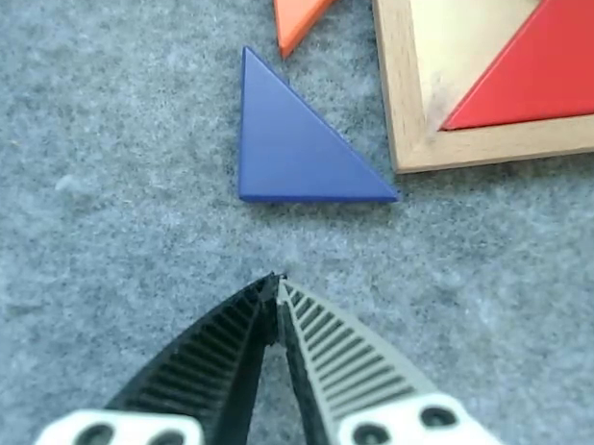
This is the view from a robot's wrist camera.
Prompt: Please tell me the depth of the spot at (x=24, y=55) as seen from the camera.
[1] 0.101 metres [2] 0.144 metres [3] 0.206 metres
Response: [2] 0.144 metres

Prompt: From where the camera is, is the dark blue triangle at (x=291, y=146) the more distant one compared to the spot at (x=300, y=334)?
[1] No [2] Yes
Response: [2] Yes

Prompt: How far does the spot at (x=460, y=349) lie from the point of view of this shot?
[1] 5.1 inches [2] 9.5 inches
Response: [1] 5.1 inches

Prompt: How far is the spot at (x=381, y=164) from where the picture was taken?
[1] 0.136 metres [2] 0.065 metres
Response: [1] 0.136 metres

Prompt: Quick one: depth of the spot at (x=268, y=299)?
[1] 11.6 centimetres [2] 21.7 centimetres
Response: [1] 11.6 centimetres

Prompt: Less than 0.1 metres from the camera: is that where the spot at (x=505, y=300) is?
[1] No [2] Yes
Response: [1] No

